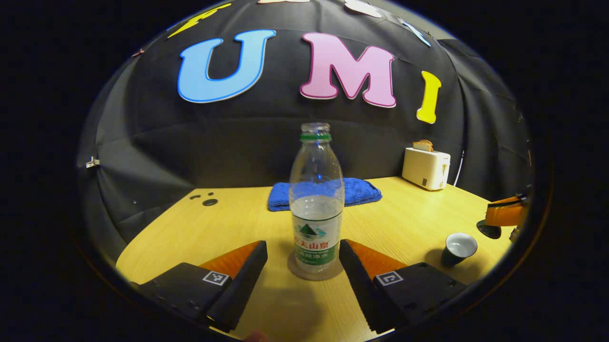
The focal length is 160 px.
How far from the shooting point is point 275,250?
0.238 meters

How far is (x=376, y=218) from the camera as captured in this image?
33.2 centimetres

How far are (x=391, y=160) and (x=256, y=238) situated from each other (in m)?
0.596

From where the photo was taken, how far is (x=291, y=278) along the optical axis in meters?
0.174

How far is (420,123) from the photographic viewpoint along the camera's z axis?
522mm

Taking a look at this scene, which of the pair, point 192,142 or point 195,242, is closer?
point 195,242

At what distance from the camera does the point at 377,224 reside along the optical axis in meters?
0.303

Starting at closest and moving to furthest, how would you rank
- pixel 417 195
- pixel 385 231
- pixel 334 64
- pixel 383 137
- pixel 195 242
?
pixel 195 242 < pixel 385 231 < pixel 334 64 < pixel 417 195 < pixel 383 137

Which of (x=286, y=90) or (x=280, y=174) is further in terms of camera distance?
(x=280, y=174)

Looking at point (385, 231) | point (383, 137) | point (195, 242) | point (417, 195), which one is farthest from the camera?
point (383, 137)

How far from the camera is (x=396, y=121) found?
19.42 inches

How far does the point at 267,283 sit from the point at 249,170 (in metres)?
0.387

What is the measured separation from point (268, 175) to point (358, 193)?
292 mm

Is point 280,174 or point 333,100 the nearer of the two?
point 333,100

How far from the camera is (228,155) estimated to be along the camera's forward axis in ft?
1.399

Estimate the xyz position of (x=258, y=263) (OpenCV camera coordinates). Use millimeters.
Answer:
(-45, 93, 113)

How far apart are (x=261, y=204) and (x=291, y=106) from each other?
1.059ft

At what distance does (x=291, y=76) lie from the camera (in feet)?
1.125

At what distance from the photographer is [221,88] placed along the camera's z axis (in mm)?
308

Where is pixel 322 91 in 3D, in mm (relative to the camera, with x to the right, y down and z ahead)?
(43, -270, 385)

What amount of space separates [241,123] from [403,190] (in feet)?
1.968

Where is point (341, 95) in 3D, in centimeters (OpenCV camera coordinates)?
(10.1, -27.2, 40.3)

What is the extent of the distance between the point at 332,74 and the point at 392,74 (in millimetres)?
259
